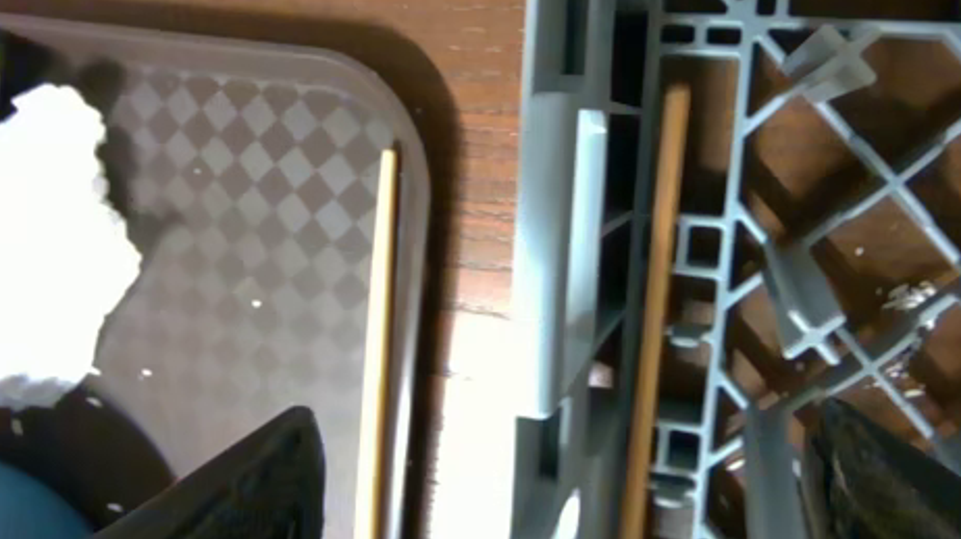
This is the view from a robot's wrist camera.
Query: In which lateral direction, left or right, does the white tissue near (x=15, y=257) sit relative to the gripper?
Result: left
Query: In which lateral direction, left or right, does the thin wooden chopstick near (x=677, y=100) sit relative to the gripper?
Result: right
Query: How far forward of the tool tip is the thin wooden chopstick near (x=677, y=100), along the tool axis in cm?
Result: 12.9
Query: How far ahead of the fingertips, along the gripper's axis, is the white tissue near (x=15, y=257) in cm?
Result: 16.2
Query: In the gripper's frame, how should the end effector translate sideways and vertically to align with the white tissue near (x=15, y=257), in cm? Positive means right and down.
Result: -21.6, 5.5
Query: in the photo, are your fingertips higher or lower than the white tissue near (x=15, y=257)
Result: lower
